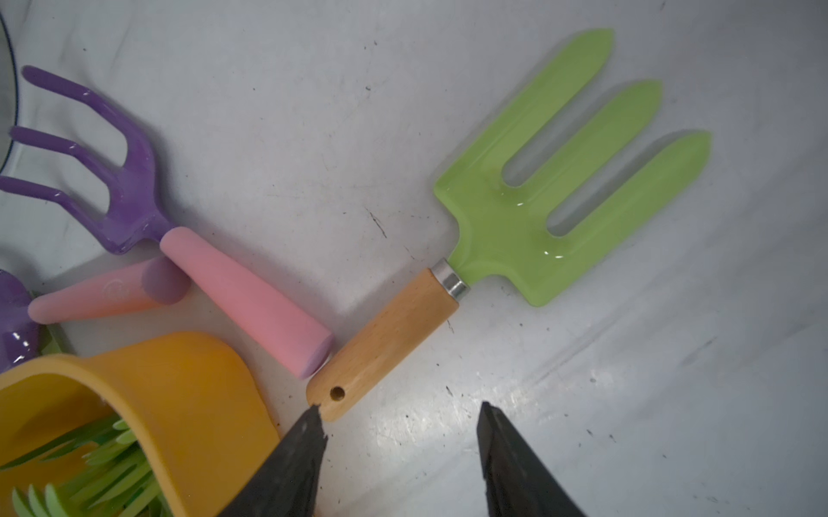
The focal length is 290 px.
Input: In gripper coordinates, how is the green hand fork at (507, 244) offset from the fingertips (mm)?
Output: 44 millimeters to the right, 37 millimeters up and 53 millimeters forward to get there.
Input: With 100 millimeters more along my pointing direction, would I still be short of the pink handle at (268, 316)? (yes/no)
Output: no
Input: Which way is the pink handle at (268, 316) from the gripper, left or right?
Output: I'd say left.
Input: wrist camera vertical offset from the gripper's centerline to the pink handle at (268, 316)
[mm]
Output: Moving 3 millimeters up aligns it.
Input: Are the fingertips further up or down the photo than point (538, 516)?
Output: The fingertips are further up in the photo.
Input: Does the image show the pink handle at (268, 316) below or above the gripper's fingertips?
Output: The pink handle at (268, 316) appears above the gripper's fingertips in the image.
